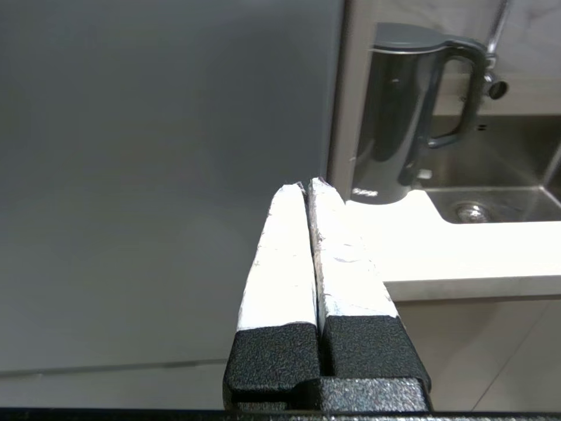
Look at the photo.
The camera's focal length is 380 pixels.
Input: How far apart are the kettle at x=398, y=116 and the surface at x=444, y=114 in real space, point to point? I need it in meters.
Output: Estimated: 0.454 metres.
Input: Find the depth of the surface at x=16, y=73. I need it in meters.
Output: It's about 0.227 metres away.
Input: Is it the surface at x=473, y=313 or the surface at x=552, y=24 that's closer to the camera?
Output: That would be the surface at x=473, y=313.
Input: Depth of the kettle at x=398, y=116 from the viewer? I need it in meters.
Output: I'd estimate 0.469 metres.
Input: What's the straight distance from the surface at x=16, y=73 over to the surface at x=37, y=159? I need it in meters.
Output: Roughly 0.059 metres in a straight line.
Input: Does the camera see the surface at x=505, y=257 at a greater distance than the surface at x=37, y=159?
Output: yep
